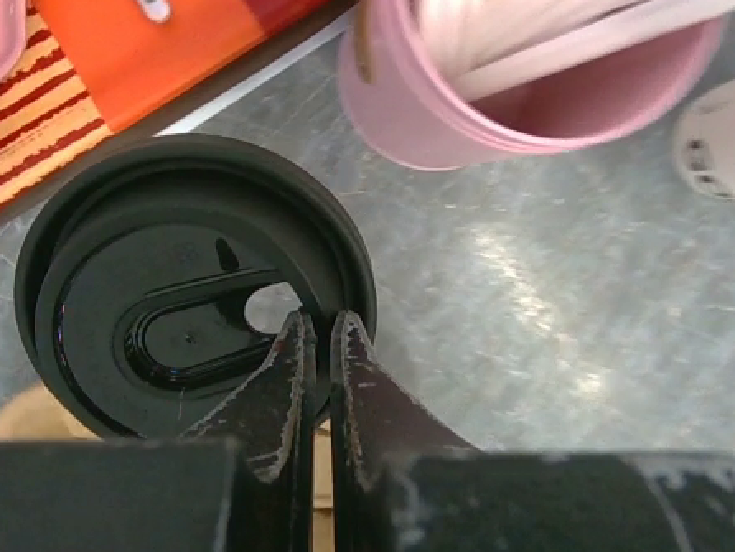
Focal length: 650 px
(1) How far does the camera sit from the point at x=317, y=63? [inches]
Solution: ~13.3 inches.
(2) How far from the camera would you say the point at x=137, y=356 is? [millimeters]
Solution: ~152 millimeters.
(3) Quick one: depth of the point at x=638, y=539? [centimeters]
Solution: ~3.3 centimeters.
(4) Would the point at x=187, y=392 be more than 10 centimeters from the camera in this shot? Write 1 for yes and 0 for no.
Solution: 1
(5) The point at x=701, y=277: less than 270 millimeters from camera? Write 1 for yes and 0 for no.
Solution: 0
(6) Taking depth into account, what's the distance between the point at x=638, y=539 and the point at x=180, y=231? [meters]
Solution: ~0.120 meters.
